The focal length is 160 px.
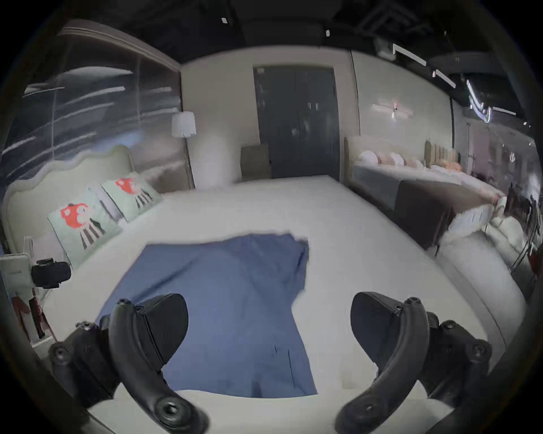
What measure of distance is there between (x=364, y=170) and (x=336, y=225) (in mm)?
2013

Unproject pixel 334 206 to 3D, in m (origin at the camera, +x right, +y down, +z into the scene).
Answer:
(0.310, -0.054, 0.757)

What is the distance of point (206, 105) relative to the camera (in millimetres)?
2227

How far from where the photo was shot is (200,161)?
2619 mm

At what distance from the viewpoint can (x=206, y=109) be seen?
225.8 centimetres

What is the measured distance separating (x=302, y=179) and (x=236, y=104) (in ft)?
6.76

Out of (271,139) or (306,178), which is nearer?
(306,178)

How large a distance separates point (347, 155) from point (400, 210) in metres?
1.55

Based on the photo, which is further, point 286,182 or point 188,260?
point 286,182

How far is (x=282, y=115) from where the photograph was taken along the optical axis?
7.870 feet

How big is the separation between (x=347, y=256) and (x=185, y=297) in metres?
0.46

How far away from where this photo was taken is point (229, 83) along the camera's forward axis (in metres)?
2.08

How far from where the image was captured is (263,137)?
2.56 meters

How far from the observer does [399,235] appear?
48.6 centimetres

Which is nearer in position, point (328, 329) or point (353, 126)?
point (328, 329)

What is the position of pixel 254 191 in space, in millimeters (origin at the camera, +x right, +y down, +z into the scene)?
(-116, -185, 1106)

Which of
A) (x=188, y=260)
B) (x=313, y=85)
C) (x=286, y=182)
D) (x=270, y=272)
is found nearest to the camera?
(x=270, y=272)

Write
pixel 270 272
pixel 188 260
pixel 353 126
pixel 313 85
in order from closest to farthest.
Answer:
pixel 270 272 < pixel 188 260 < pixel 313 85 < pixel 353 126

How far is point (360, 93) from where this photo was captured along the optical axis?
2.11m

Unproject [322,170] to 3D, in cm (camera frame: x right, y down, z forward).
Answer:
(95.2, -89.8, 284.5)

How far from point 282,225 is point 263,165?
1453 millimetres

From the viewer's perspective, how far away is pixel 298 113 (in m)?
2.38

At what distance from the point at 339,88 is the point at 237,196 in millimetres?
2880
